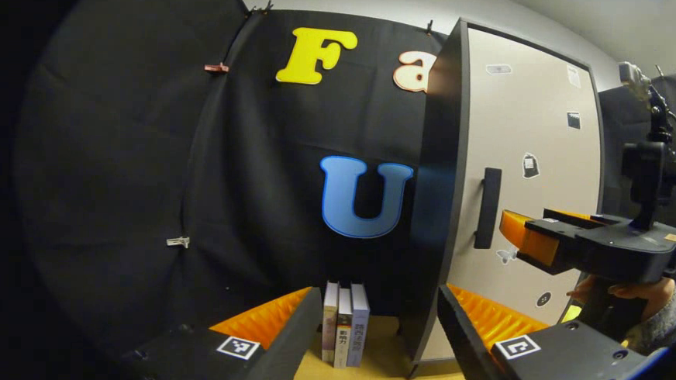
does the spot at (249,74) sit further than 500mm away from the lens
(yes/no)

yes

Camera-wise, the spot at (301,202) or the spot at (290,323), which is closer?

the spot at (290,323)

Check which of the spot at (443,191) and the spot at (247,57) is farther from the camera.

the spot at (247,57)

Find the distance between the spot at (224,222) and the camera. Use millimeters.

roughly 834mm

